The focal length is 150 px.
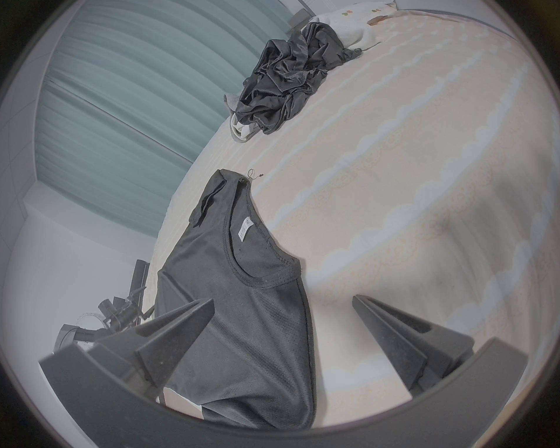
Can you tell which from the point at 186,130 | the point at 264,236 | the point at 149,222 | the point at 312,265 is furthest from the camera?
the point at 149,222

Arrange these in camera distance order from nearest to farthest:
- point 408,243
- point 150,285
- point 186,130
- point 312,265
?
point 408,243 < point 312,265 < point 150,285 < point 186,130

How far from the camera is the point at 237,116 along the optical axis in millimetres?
253

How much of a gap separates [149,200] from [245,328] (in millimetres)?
2320

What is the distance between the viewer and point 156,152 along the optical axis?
123.9cm

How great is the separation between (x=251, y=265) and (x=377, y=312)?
0.437 ft

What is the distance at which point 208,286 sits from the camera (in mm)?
212

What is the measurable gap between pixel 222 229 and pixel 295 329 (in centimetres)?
18.7

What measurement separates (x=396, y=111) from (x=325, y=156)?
95 millimetres

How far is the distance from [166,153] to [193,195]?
1.315 metres

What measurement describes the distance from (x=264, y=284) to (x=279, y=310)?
30 mm

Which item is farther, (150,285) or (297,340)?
(150,285)

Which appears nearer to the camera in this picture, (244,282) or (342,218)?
(342,218)

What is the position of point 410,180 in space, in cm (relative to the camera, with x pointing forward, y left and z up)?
(8.8, -9.7, 3.2)

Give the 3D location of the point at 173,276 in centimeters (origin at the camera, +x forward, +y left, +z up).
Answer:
(35.9, 29.9, -14.8)

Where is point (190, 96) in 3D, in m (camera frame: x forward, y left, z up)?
(0.964, 0.787, 1.128)

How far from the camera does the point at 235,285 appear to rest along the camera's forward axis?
0.172 metres

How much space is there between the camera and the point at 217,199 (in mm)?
309

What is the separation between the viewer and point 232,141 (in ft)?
1.524

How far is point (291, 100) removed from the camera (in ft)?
0.771

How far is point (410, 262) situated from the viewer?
0.243ft

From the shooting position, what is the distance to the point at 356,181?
0.394 feet

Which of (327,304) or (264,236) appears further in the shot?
(264,236)
